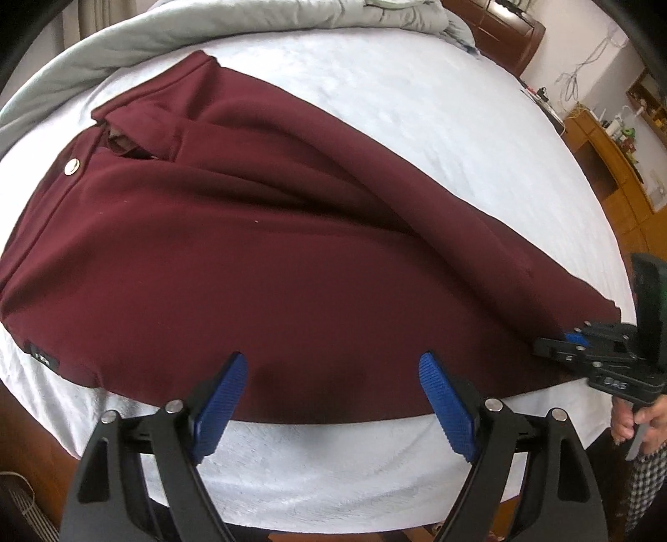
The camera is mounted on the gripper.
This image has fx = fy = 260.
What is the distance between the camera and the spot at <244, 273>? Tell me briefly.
Looking through the camera, the spot at <244, 273> is about 0.166 meters away.
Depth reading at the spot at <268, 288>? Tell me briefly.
The distance from the camera to the spot at <268, 288> is 0.167 meters.
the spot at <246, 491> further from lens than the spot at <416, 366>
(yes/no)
No.
